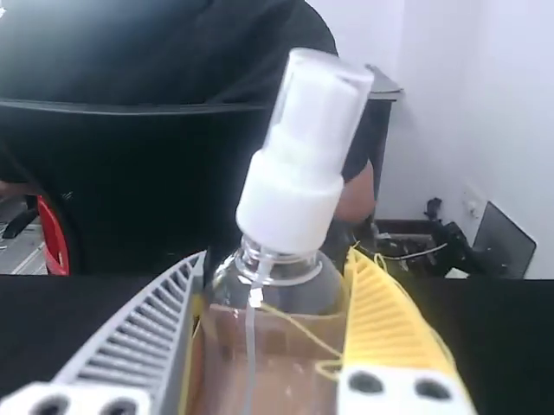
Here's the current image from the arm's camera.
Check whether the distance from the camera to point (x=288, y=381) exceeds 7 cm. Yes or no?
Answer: yes
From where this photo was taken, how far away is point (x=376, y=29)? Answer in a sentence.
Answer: Looking through the camera, point (x=376, y=29) is about 155.4 cm away.
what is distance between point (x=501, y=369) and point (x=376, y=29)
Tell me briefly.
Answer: Straight-line distance, point (x=501, y=369) to point (x=376, y=29): 147.2 cm.
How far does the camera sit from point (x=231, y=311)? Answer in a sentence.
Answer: The image puts point (x=231, y=311) at a depth of 10.9 cm.
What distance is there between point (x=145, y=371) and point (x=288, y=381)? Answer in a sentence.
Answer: Measured point to point, point (x=145, y=371) and point (x=288, y=381) are 4.2 cm apart.
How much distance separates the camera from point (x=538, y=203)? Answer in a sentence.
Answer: The z-distance from the camera to point (x=538, y=203) is 112.6 cm.
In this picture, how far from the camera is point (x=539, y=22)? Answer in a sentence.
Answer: From where the picture was taken, point (x=539, y=22) is about 107.4 cm away.
